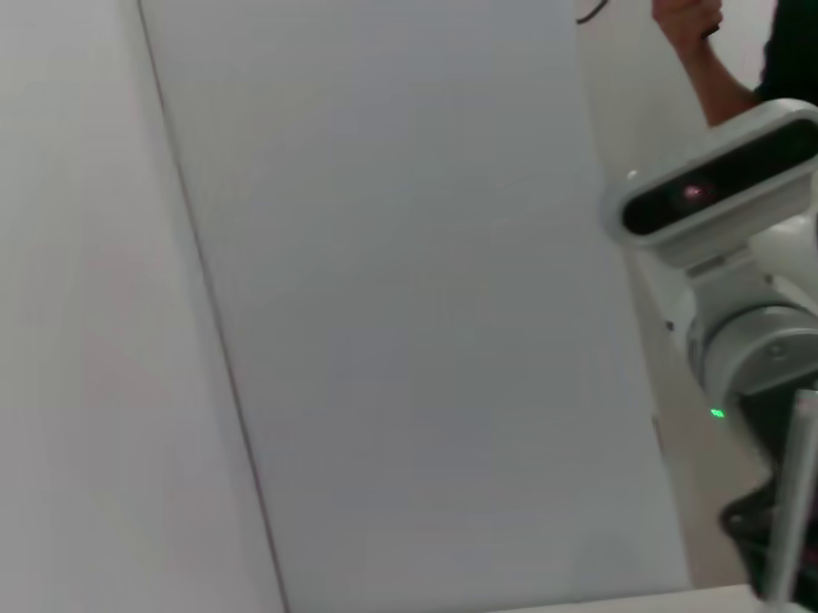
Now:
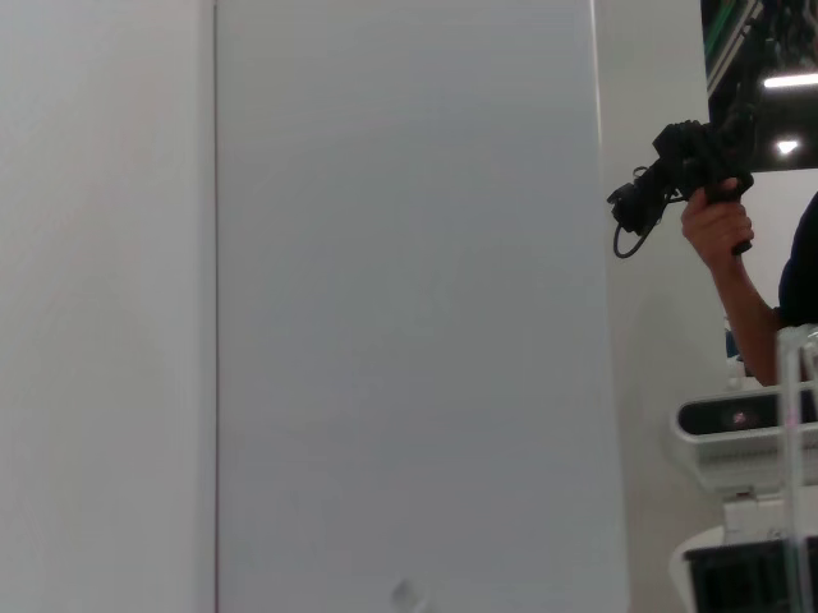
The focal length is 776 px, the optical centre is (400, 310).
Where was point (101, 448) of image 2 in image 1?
[95, 353]
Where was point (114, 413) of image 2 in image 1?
[100, 315]
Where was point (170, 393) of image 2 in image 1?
[158, 287]
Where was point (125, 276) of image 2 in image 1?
[77, 174]
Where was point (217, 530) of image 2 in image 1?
[240, 410]
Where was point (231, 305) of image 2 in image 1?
[203, 187]
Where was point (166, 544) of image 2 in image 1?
[189, 432]
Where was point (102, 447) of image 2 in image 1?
[96, 351]
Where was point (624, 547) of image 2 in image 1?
[641, 357]
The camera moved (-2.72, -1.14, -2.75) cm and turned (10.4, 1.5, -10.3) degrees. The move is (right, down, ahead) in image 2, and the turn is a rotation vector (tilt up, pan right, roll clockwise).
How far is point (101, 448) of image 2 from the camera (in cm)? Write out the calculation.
In image 1: (95, 353)
Lens distortion: small
Without the rotation = (95, 353) rotated by (-10.4, -1.5, 10.3) degrees = (49, 438)
Shift in x = 49 - 101 = -52 px
Pixels from centre = 49 - 400 = -351 px
Depth = (focal length * move right - pixels from centre * move ahead) / shift = (776 * (-2.72) - (-351) * (-2.75)) / (-52) = (-2110.72 - 965.25) / (-52) = -3075.97 / (-52) = 59.2 cm
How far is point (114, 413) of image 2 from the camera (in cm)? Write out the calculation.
In image 1: (100, 315)
Lens distortion: small
Without the rotation = (100, 315) rotated by (-10.4, -1.5, 10.3) degrees = (64, 400)
Shift in x = 64 - 114 = -50 px
Pixels from centre = 64 - 400 = -336 px
Depth = (focal length * move right - pixels from centre * move ahead) / shift = (776 * (-2.72) - (-336) * (-2.75)) / (-50) = (-2110.72 - 924) / (-50) = -3034.72 / (-50) = 60.7 cm
